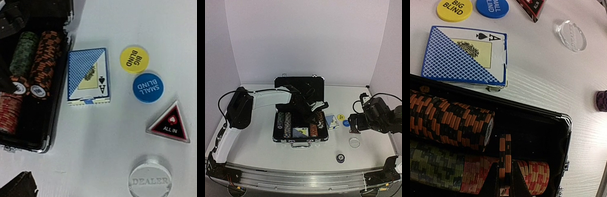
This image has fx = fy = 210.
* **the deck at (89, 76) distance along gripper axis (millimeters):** 229
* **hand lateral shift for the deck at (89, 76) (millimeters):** left by 50
